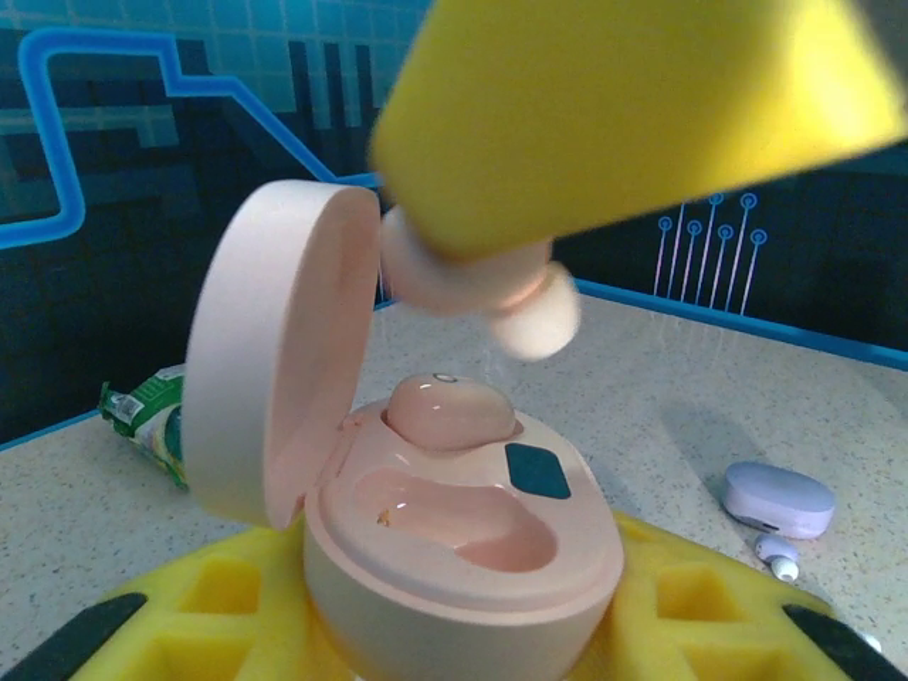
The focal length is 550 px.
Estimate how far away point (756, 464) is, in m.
0.351
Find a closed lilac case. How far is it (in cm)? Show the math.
Location: (776, 498)
Opposite edges: (767, 533), (786, 470)
Size in the image = √((786 - 767)² + (533 - 470)²) = 66 px
True size ≈ 4.0 cm
Distance = focal length · true size / size in the image = 550 · 4.0 / 66 = 33.3 cm
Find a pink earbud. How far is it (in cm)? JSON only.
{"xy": [470, 284], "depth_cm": 6.2}
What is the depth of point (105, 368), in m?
0.498
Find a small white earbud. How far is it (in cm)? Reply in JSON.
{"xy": [776, 554], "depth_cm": 30.1}
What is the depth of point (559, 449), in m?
0.083
